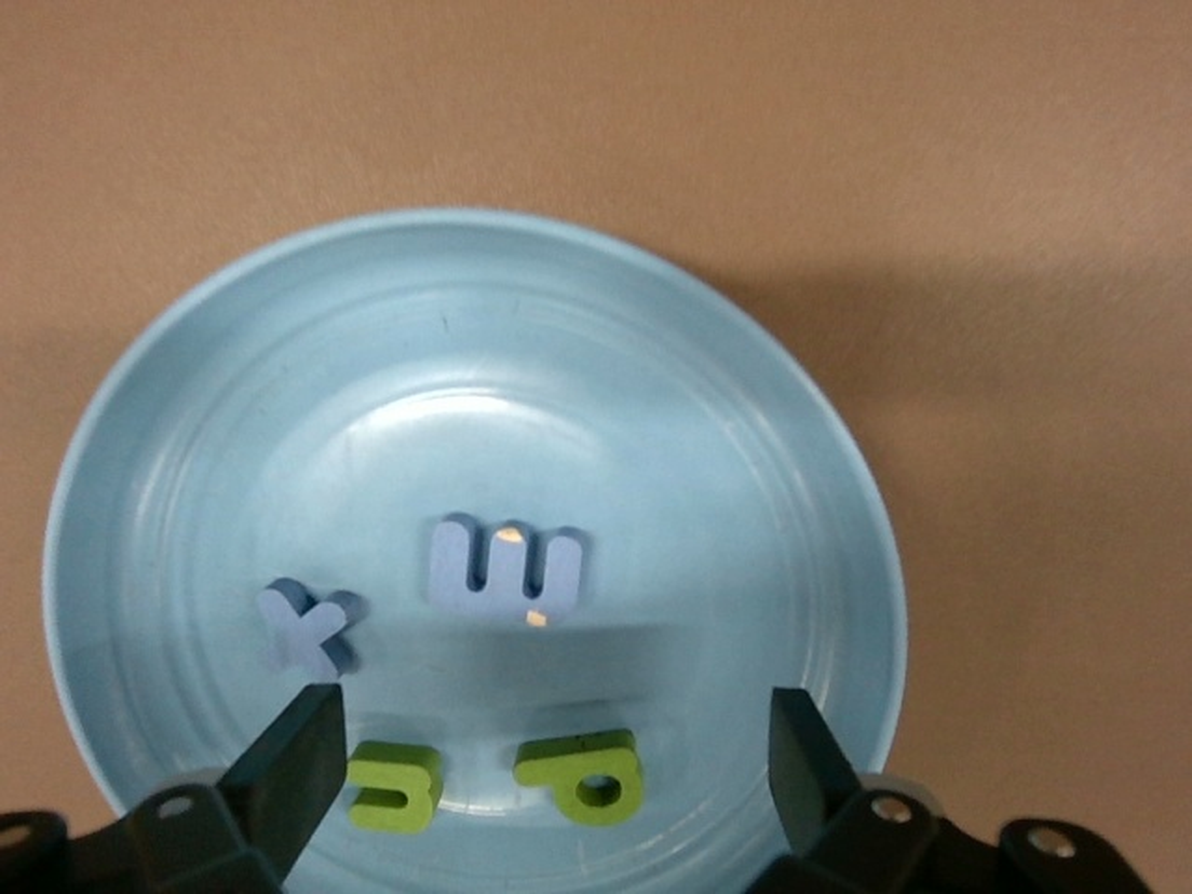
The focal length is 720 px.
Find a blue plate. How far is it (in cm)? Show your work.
Pixel: (386, 373)
Opposite edges: (47, 552), (894, 552)
Span in pixels = 894 - 47 = 847 px
Real span ≈ 18.9 cm
Distance = focal length * real span / span in pixels = 720 * 18.9 / 847 = 16.1 cm
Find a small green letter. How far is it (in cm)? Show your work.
Pixel: (589, 772)
Opposite edges: (573, 736), (584, 824)
Span in pixels = sqrt((584 - 573)^2 + (824 - 736)^2) = 89 px
Real span ≈ 2.4 cm
Distance = focal length * real span / span in pixels = 720 * 2.4 / 89 = 19.4 cm
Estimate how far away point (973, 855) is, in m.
0.101
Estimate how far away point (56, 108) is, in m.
0.170
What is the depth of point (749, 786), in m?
0.185
